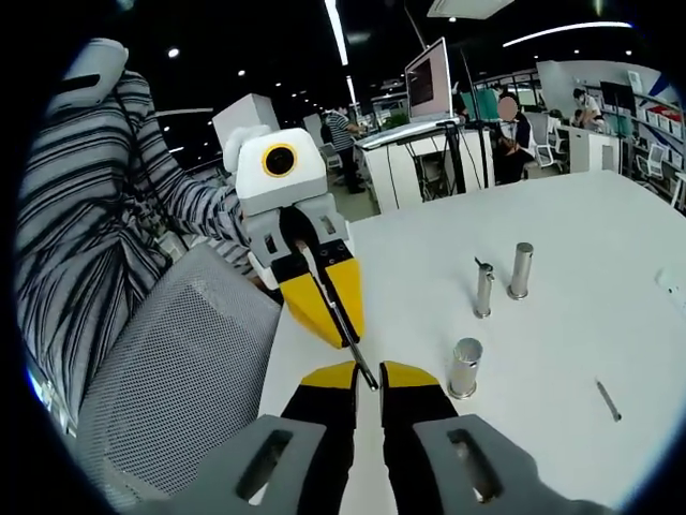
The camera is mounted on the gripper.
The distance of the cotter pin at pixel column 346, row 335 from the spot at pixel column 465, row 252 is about 259 mm.
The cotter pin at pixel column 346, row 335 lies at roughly 113 mm from the camera.
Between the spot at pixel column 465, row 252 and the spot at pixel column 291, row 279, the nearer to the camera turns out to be the spot at pixel column 291, row 279.
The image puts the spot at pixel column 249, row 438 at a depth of 44 mm.
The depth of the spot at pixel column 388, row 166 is 1825 mm.
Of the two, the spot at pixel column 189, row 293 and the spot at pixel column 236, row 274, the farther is the spot at pixel column 236, row 274.
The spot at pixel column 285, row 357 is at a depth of 244 mm.
